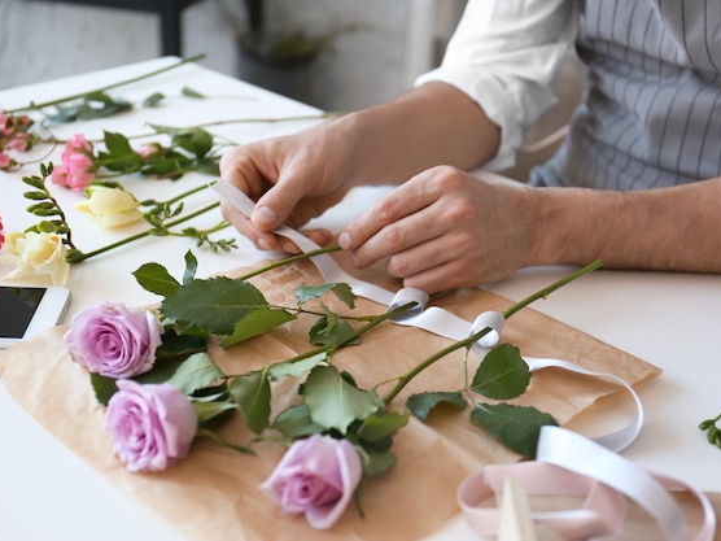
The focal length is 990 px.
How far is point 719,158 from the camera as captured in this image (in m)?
1.26

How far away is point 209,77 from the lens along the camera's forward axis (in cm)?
157

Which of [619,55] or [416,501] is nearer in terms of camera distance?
[416,501]

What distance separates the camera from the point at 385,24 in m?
3.24

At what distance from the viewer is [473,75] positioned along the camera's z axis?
135cm

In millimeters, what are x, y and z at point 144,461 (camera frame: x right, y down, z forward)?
(-148, 130, 677)

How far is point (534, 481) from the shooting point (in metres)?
0.69

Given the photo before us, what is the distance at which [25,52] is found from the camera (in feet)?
11.3

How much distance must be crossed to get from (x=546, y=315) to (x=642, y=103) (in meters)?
0.50

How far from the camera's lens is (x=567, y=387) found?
0.81m

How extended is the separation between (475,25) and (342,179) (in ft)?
1.31

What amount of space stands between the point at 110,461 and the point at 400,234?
386 mm

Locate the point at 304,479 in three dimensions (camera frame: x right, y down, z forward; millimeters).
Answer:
(-36, 133, 632)

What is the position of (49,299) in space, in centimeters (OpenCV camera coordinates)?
(-29, 3, 92)

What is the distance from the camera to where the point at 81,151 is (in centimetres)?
117

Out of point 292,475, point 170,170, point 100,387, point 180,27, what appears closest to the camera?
point 292,475

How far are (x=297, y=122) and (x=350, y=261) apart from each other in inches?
17.8

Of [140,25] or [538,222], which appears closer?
[538,222]

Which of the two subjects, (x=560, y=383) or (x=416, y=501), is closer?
(x=416, y=501)

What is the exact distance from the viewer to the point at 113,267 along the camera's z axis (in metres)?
1.00

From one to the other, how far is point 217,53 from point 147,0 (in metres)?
0.67

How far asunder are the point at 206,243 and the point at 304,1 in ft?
7.82

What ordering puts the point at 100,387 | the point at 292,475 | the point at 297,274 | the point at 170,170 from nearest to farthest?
the point at 292,475 < the point at 100,387 < the point at 297,274 < the point at 170,170
